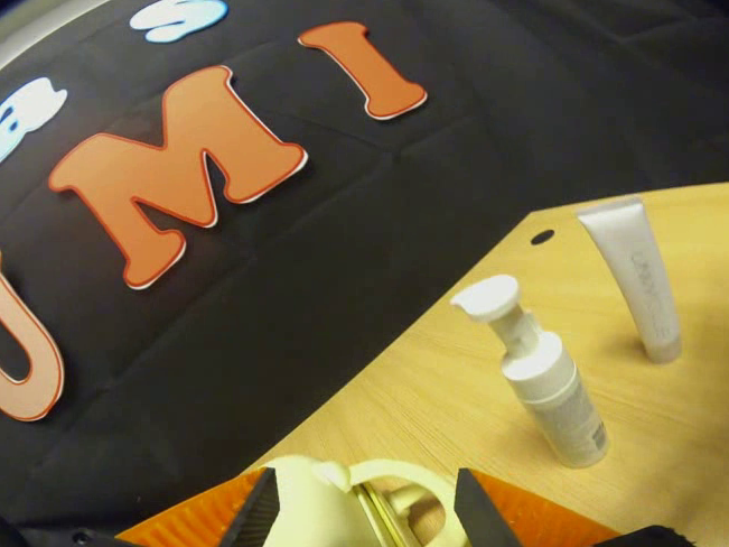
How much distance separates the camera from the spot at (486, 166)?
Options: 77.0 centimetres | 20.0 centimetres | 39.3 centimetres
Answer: 77.0 centimetres
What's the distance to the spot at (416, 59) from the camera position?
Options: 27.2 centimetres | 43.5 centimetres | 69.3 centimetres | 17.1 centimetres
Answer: 69.3 centimetres
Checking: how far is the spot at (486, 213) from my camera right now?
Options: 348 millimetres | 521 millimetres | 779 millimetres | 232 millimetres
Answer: 779 millimetres
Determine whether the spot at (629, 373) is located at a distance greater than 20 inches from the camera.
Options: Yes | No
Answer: No
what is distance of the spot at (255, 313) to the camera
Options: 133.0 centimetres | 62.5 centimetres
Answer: 62.5 centimetres
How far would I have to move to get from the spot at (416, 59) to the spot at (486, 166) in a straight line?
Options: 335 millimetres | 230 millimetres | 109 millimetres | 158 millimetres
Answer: 335 millimetres
